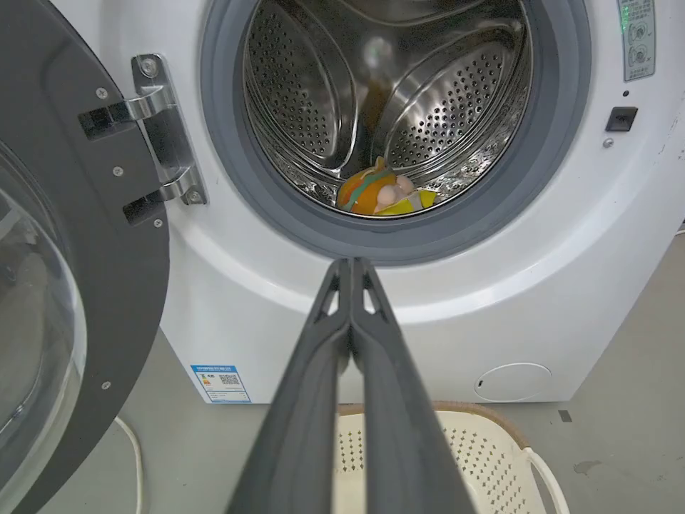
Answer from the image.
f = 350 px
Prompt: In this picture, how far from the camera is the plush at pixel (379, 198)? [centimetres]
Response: 52.8 centimetres

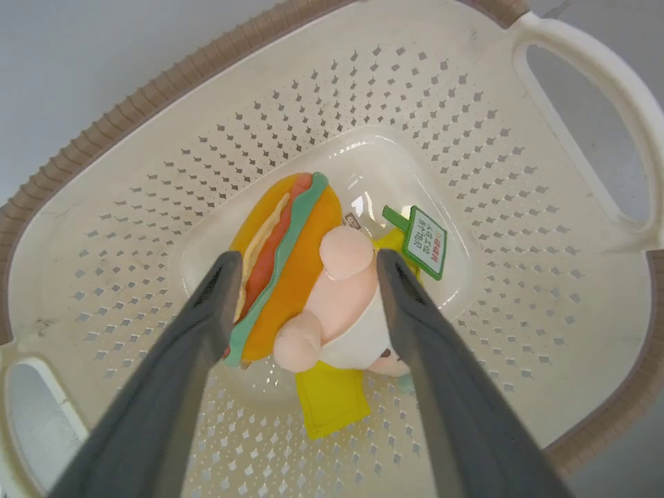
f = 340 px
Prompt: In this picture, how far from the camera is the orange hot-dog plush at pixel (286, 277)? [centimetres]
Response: 21.6 centimetres

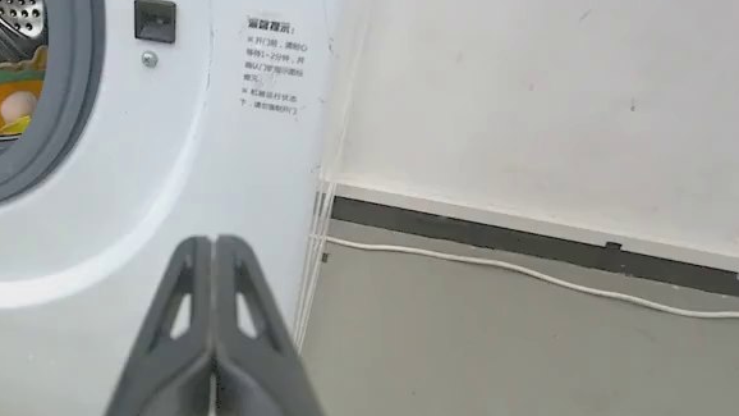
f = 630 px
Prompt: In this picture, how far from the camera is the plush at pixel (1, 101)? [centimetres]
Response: 52.5 centimetres

